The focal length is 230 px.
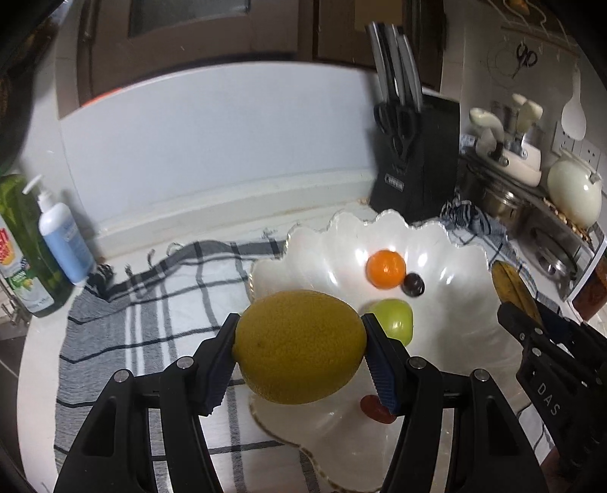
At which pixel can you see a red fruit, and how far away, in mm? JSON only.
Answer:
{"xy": [375, 408], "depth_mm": 145}

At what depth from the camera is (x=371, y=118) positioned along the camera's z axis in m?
0.35

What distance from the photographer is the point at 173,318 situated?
22.8 centimetres

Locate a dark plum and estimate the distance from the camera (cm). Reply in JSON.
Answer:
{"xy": [413, 284], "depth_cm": 24.0}

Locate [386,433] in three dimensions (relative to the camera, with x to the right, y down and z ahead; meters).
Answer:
(0.069, 0.143, 0.140)

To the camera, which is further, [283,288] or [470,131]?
[470,131]

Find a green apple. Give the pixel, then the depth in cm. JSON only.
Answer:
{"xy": [395, 320], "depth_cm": 17.9}

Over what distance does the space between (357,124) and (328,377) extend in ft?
1.29

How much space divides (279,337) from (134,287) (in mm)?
257

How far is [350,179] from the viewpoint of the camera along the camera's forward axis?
40.4 centimetres

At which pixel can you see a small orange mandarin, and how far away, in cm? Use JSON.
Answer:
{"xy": [385, 267], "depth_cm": 24.0}

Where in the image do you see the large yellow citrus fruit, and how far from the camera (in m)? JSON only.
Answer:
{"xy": [300, 346], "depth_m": 0.082}

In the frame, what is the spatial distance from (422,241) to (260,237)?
22.1cm

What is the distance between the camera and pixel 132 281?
0.25m

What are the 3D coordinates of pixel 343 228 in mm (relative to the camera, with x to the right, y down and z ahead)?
(48, -33, 259)

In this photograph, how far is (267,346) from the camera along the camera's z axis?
8.2 centimetres

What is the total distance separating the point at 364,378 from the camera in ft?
0.60

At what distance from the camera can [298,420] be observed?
4.99 inches

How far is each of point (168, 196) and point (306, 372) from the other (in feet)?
1.10

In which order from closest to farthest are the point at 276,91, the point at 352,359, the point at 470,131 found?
the point at 352,359
the point at 276,91
the point at 470,131

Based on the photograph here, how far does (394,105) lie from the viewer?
261 mm

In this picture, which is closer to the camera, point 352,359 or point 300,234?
point 352,359
